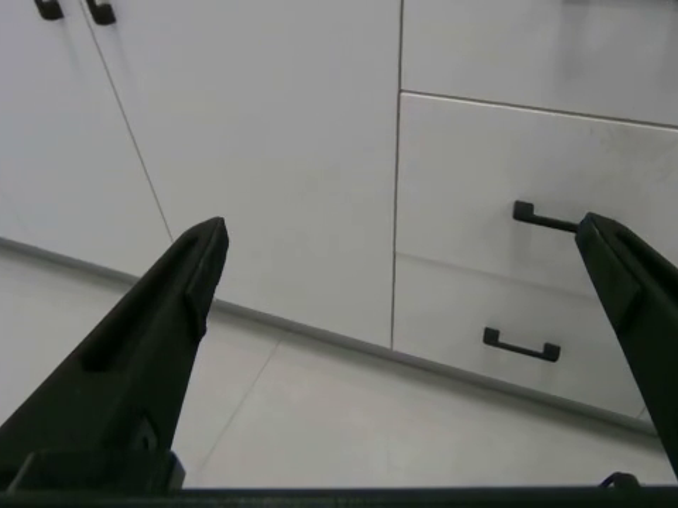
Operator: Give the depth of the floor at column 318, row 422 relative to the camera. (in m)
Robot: 0.773 meters
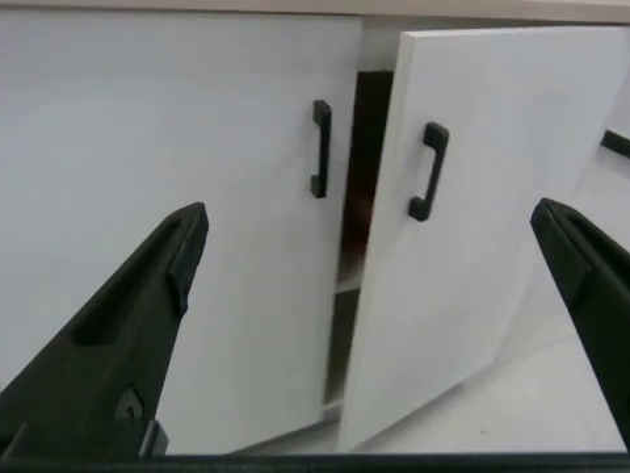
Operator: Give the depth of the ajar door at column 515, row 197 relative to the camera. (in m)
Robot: 0.578 meters
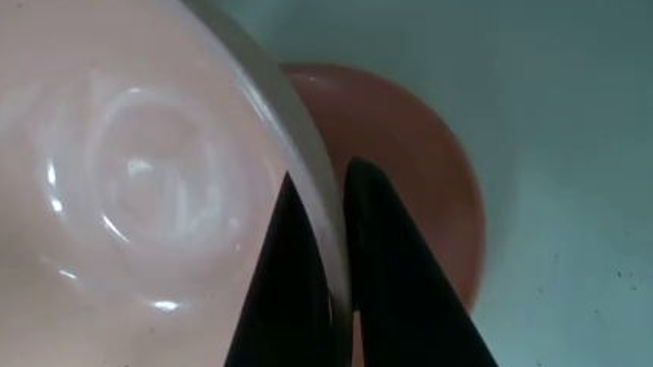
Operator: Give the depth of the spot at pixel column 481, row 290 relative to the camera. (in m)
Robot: 0.166 meters
